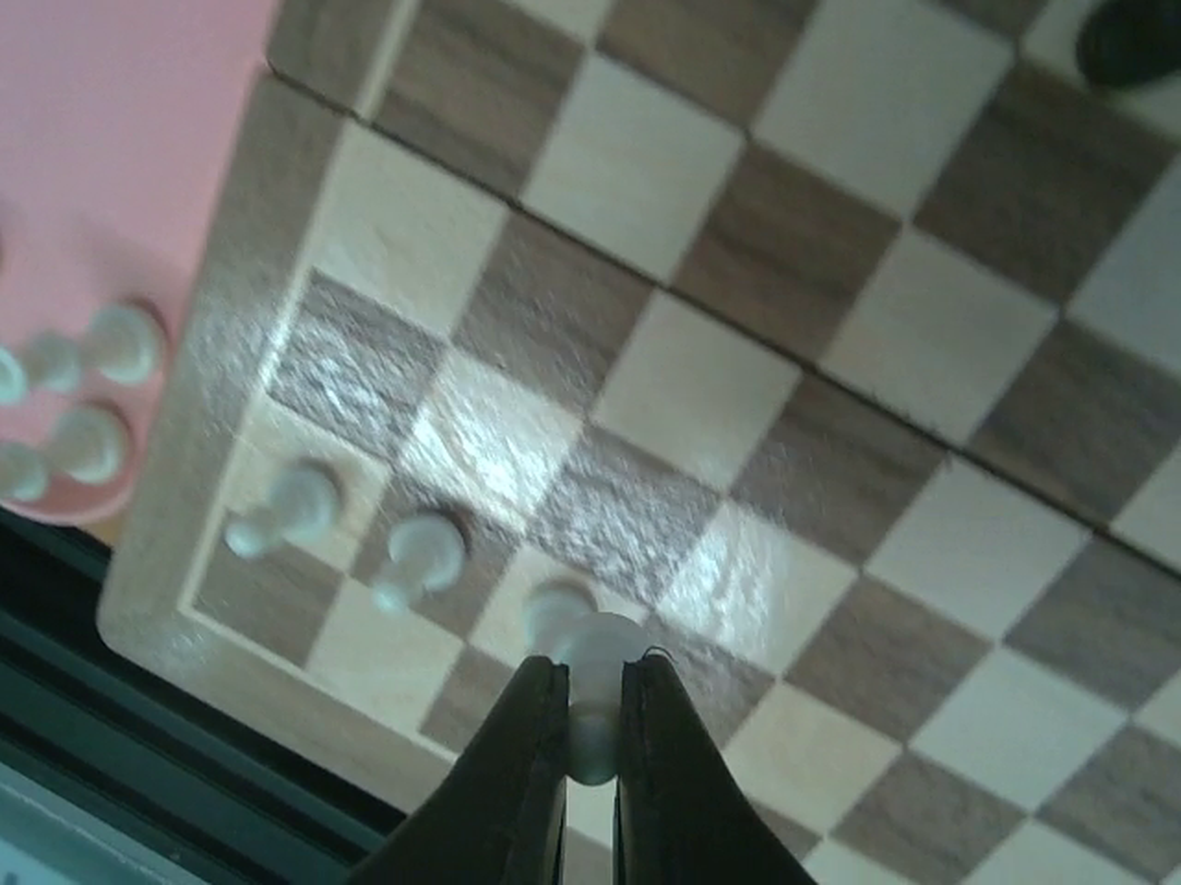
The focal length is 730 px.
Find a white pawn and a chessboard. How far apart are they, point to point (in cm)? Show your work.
White pawn: pixel (301, 507), depth ≈ 14.7 cm
Chessboard: pixel (560, 312), depth ≈ 13.6 cm
Gap in the image plane ≈ 6.5 cm
Depth gap = 14.7 - 13.6 = 1.1 cm
Total distance = √(gap in the image plane² + depth gap²) = √(6.5² + 1.1²) = 6.6 cm
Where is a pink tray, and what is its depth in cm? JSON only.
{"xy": [124, 93], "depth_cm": 15.9}
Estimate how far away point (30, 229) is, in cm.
17.2
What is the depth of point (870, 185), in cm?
12.1
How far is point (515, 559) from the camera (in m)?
0.153
